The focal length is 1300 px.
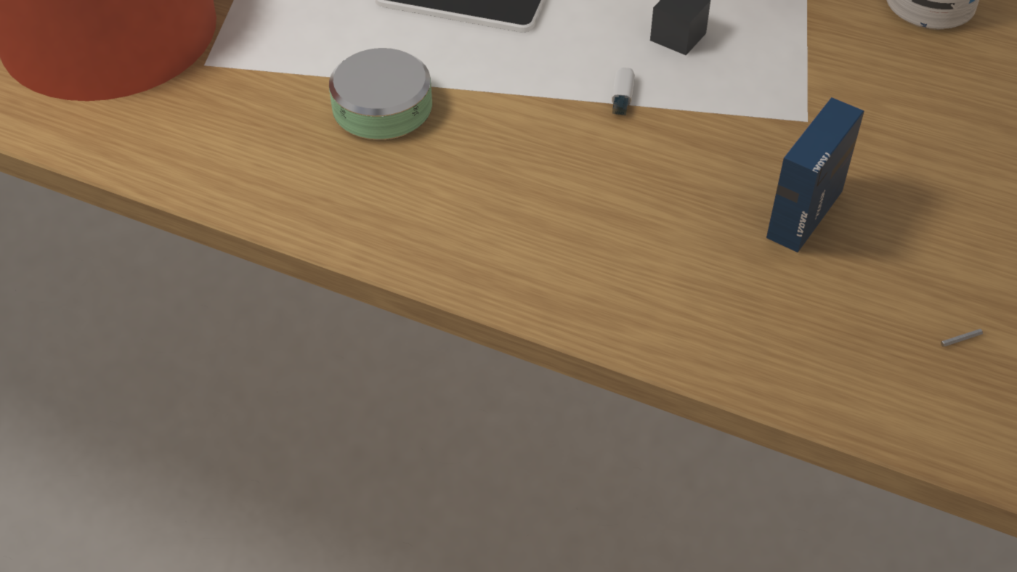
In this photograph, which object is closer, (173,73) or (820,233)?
(820,233)

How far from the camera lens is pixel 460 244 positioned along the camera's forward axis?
39.66 inches

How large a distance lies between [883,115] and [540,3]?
0.323m

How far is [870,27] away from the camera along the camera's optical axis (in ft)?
3.861

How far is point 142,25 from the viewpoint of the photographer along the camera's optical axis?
1077mm

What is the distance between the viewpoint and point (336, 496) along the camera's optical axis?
1.673 m

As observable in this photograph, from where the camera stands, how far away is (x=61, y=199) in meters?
2.020

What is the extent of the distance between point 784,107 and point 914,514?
75.7 cm

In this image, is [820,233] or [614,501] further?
[614,501]

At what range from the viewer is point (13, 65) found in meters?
1.114

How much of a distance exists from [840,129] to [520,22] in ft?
1.109

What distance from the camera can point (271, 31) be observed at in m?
1.176

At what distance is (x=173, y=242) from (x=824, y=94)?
3.778ft

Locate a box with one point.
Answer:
[813,173]

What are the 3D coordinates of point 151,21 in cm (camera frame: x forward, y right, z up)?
(108.1, -29.8, 22.1)

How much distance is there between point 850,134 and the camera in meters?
0.970

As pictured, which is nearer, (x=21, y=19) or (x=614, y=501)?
(x=21, y=19)

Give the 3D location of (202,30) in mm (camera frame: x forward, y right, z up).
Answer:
(1145, -270, 226)
